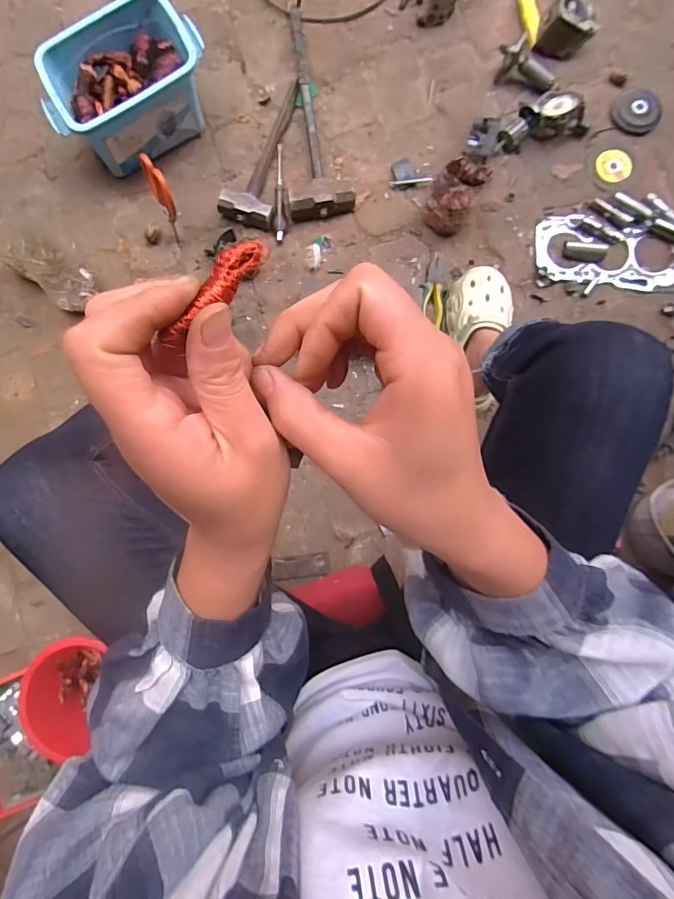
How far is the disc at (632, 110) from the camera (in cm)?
78.0
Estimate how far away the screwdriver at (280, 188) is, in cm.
85.9
